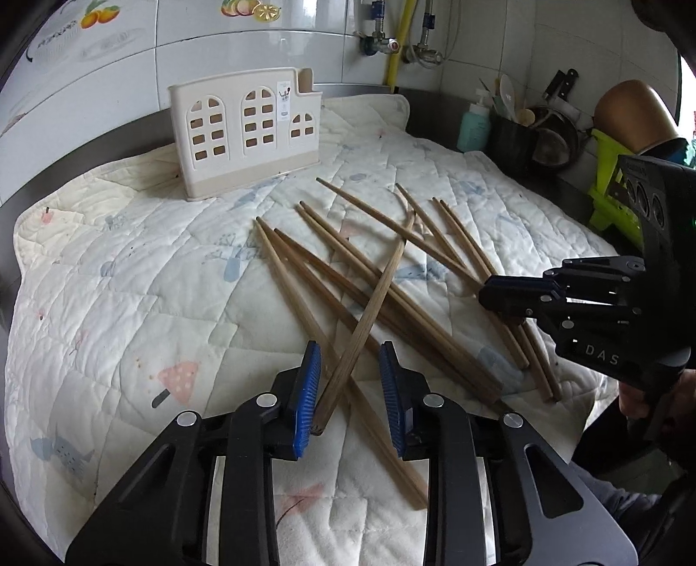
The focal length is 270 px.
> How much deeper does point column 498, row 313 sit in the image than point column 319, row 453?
About 2.5 inches further away.
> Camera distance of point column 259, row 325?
That's 6.1 inches.
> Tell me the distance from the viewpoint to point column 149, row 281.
About 6.8 inches from the camera.
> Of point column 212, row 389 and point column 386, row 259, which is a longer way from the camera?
Point column 386, row 259 is more distant.
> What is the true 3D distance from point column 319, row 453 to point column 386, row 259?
Looks like 5.8 inches.
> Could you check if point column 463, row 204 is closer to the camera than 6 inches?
no
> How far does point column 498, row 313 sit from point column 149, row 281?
That's roughly 10.6 inches.
